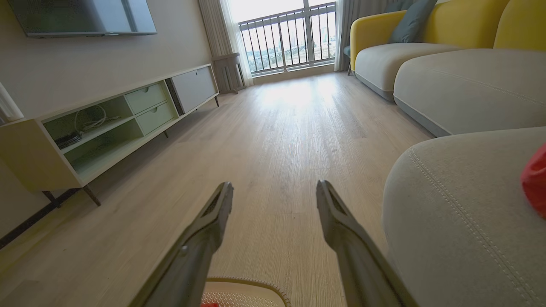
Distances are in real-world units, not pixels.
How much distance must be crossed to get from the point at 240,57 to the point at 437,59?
2.91 metres

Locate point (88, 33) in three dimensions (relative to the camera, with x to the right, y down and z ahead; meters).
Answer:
(-1.301, -0.849, 1.437)

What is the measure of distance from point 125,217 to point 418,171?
121.0 centimetres

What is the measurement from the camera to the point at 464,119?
805mm

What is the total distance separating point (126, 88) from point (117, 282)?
1173mm

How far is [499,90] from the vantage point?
648mm

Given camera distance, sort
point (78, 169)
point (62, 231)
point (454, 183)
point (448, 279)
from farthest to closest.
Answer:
point (78, 169), point (62, 231), point (454, 183), point (448, 279)

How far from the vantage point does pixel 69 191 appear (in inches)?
52.81

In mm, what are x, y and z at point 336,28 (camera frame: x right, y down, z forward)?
(999, -1929, 3243)

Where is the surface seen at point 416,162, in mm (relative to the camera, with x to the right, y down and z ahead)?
(283, 20, 408)

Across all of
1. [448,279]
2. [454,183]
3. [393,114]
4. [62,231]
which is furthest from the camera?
[393,114]

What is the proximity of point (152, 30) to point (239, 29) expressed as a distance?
5.741 feet

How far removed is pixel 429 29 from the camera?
1848mm

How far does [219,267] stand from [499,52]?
61.87 inches

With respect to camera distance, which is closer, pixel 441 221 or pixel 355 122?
pixel 441 221

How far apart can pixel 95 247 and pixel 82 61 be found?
1.33 m

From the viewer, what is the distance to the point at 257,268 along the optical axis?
0.65m

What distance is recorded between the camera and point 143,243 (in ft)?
2.74

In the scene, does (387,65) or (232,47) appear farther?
(232,47)

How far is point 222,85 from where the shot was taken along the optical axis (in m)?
3.49

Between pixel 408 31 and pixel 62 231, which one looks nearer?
pixel 62 231

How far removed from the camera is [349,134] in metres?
1.33

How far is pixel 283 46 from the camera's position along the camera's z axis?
360.9 cm
